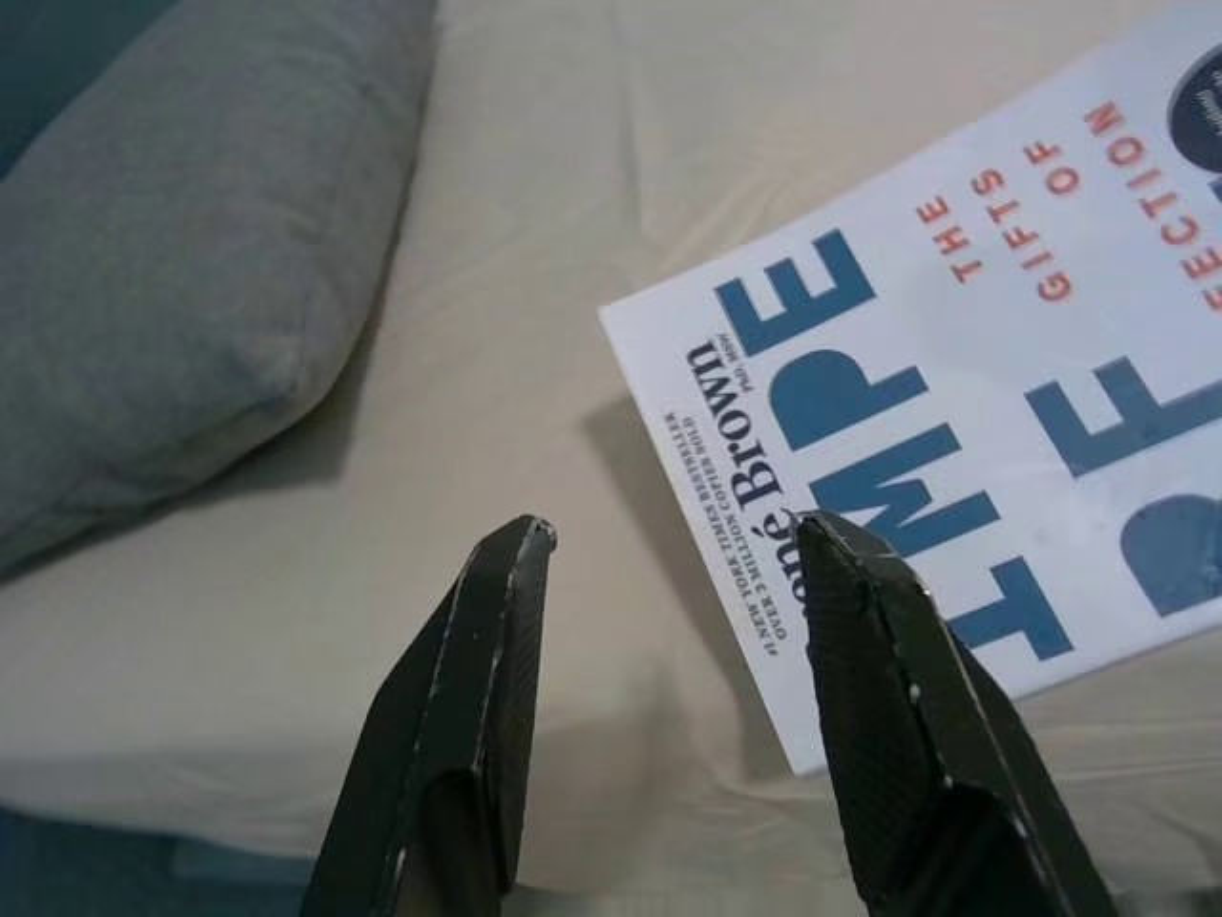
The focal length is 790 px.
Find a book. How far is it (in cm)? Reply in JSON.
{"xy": [965, 362], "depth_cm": 21.0}
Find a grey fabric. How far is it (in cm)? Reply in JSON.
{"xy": [197, 224], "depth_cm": 31.1}
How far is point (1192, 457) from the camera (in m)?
0.19
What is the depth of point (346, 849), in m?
0.06
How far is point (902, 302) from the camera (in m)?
0.22
